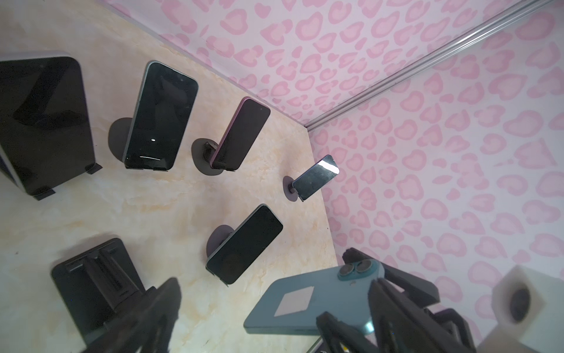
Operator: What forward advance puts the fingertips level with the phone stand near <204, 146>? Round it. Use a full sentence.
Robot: For the fingertips to be even with the phone stand near <204, 146>, the arm must advance 36 centimetres.
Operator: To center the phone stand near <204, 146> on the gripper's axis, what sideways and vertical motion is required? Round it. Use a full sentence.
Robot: Aligning the claw with the phone stand near <204, 146> in the end effector's frame takes 15 centimetres to the left and 5 centimetres down.
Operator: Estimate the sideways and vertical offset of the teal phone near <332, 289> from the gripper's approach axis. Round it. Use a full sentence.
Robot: The in-plane displacement from the gripper axis to the teal phone near <332, 289> amounts to 5 centimetres to the right and 7 centimetres down.
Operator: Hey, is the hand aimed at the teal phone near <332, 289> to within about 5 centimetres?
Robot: no
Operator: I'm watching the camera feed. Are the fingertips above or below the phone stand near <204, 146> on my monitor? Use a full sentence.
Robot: The fingertips appear below the phone stand near <204, 146> in the photo.
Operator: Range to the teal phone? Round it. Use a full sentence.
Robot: From the lens, the teal phone is about 17 centimetres away.
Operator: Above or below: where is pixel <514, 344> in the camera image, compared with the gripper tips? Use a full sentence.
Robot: In the camera image, pixel <514, 344> is below the gripper tips.
